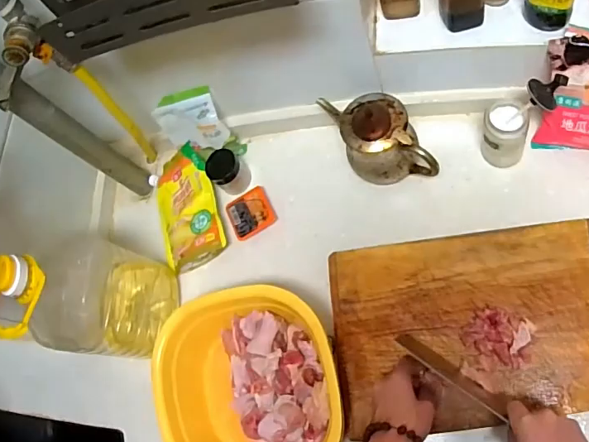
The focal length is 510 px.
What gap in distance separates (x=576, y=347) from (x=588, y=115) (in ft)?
1.096

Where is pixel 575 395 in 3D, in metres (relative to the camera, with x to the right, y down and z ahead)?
(0.366, 0.235, 0.574)

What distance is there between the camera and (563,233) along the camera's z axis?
640 millimetres

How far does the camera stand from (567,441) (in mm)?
460

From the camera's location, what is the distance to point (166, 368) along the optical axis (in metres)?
0.700

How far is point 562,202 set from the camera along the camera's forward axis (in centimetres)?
67.3

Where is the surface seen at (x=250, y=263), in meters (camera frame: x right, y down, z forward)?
(-0.069, 0.063, 0.785)

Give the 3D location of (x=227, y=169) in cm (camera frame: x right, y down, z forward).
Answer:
(-10.8, -8.0, 79.7)

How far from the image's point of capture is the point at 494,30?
24.92 inches

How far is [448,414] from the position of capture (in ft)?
1.997

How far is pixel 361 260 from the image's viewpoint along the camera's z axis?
2.353 feet

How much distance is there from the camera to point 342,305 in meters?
0.712

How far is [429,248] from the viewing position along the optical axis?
0.693m
